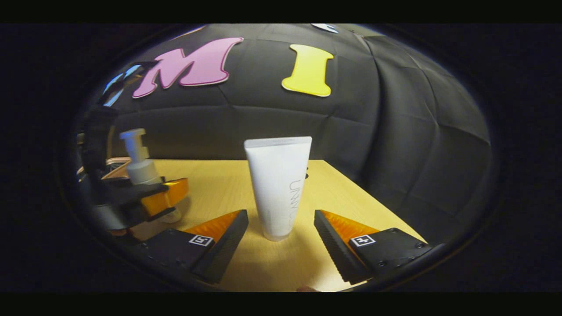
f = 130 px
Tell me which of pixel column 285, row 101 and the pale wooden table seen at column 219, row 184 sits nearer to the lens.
Should be the pale wooden table seen at column 219, row 184.
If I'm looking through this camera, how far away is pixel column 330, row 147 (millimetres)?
Around 493 mm.
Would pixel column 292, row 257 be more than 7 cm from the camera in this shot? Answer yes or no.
yes
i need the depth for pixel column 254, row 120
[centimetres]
37.0 cm from the camera.
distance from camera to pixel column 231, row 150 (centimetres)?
Approximately 41.7 cm.
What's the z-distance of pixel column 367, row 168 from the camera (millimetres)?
572 mm or so.
